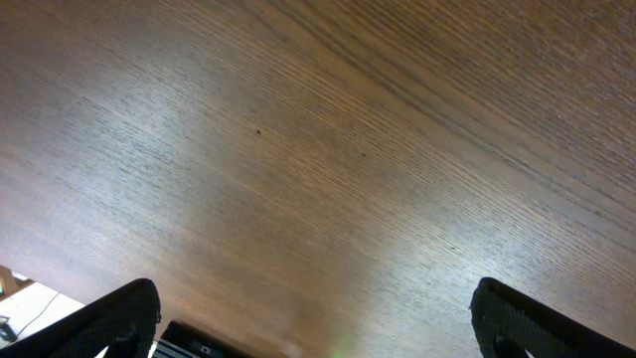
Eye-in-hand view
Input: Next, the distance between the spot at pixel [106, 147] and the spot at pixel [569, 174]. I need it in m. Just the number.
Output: 0.299
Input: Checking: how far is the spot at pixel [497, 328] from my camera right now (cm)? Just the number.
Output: 8.2
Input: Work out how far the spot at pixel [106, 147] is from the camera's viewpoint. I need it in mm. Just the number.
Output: 234
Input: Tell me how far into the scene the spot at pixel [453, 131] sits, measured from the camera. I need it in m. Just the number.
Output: 0.175
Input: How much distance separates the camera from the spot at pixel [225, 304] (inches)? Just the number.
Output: 12.1
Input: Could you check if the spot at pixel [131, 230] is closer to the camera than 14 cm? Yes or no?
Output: no
